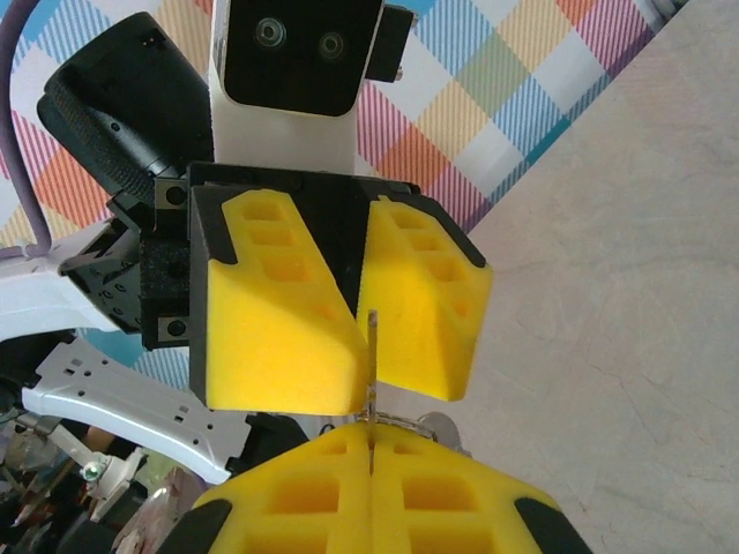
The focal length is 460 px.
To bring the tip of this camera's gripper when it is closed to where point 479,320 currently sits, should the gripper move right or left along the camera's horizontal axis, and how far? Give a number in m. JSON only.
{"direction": "right", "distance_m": 0.026}

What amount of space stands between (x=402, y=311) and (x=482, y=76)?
65.6 cm

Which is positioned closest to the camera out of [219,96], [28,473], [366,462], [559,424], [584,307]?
[366,462]

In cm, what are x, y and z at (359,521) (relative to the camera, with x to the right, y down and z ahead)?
(-0.1, 3.1, 5.9)

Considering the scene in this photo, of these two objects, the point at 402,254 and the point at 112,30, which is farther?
the point at 112,30

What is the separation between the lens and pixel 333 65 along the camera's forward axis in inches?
5.48

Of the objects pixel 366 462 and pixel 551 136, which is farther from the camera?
pixel 551 136

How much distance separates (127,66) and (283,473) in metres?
0.180

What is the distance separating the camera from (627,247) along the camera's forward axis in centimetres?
42.7

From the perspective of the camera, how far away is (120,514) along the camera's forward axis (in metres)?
1.227

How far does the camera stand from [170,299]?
0.493 ft

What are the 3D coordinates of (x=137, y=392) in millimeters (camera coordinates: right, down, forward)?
(-211, 107, 420)

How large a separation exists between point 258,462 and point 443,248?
1.235ft

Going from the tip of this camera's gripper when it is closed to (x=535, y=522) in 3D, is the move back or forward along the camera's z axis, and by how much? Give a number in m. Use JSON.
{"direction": "back", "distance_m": 0.036}

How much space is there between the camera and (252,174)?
0.464ft

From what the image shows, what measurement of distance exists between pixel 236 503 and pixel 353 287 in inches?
3.81

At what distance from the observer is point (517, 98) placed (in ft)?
2.276

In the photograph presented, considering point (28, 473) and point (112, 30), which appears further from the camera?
point (28, 473)

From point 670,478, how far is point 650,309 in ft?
0.448

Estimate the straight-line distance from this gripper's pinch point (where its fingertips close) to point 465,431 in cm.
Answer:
38.0

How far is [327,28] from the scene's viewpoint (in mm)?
132

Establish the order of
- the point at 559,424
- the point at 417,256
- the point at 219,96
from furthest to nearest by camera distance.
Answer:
the point at 559,424
the point at 219,96
the point at 417,256

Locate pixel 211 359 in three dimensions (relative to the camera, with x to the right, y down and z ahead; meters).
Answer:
(-0.032, 0.017, 0.096)

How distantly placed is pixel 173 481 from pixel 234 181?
75.4 cm

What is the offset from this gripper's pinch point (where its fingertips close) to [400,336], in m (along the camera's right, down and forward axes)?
(0.008, -0.019, 0.030)

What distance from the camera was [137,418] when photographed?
1.332 feet

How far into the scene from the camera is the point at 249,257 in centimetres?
9.8
